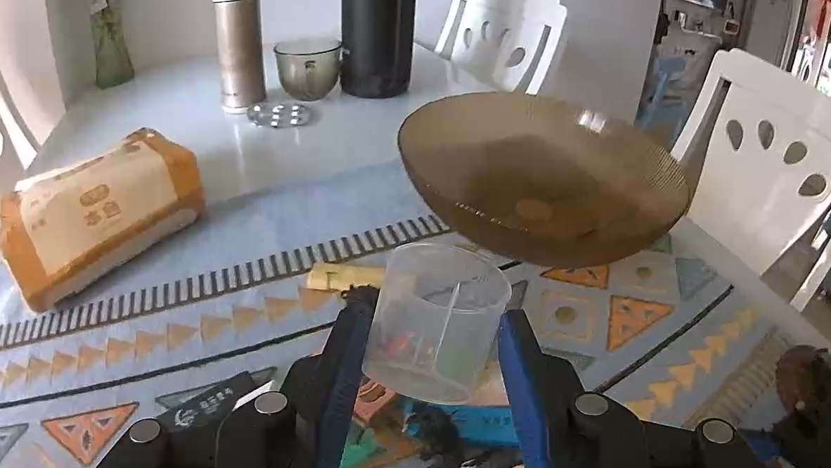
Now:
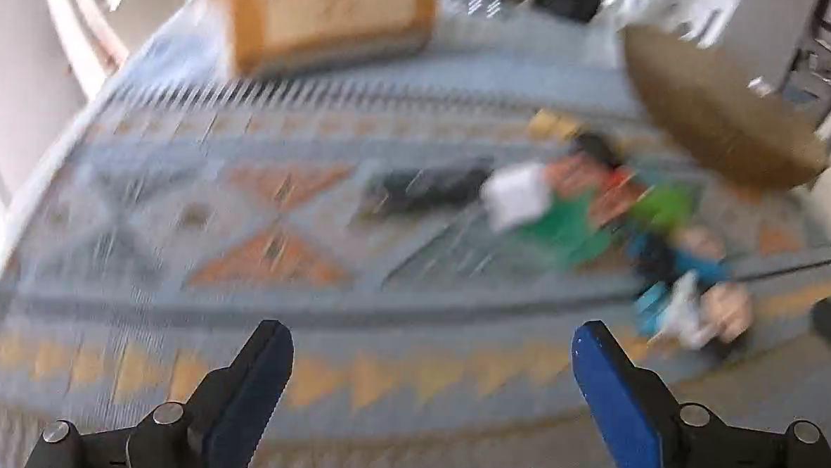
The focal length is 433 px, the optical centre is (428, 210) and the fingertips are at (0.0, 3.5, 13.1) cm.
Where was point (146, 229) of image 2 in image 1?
out of view
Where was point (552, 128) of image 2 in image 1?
[327, 288]
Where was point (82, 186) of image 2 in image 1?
out of view
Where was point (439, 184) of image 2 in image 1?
[206, 406]
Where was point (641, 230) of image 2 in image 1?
[416, 415]
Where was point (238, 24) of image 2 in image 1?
[16, 266]
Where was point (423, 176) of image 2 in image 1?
[191, 400]
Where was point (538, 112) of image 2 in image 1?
[308, 276]
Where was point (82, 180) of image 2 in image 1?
out of view
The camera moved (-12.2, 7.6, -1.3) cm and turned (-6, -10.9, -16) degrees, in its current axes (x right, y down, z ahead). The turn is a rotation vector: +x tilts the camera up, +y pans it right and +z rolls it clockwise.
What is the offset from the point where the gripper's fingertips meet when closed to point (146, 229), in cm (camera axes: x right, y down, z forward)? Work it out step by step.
Match in image 1: out of view, so can't triangulate
Depth ≈ 20.1 cm
Right of the camera ≈ -15.4 cm
Down from the camera ≈ 1.0 cm
From the fingertips = (right, down, depth) - fingertips = (-15.4, 1.0, 20.1) - (0.0, 3.5, 13.1) = (-15.4, -2.5, 7.0) cm
Between the fingers? no
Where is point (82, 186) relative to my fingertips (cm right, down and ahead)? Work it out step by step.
Match in image 1: out of view, so can't triangulate
Depth ≈ 21.3 cm
Right of the camera ≈ -22.3 cm
Down from the camera ≈ -1.6 cm
From the fingertips = (right, down, depth) - fingertips = (-22.3, -1.6, 21.3) - (0.0, 3.5, 13.1) = (-22.3, -5.1, 8.2) cm
Between the fingers? no
